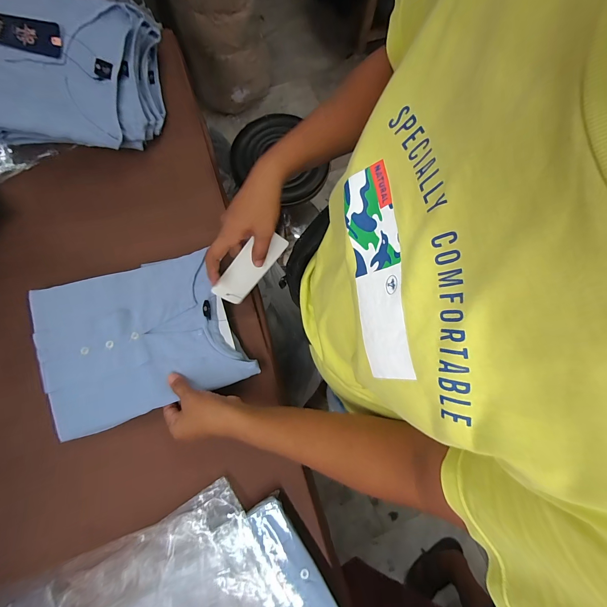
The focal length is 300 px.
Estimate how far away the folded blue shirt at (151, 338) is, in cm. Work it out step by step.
Endpoints: (54, 424), (259, 366)
Physical size: about 30.4 cm
Apparent size = sqrt((259 - 54)^2 + (424 - 366)^2) = 213 px
Distance from the camera = focal length * physical size / apparent size = 300 * 30.4 / 213 = 42.8 cm
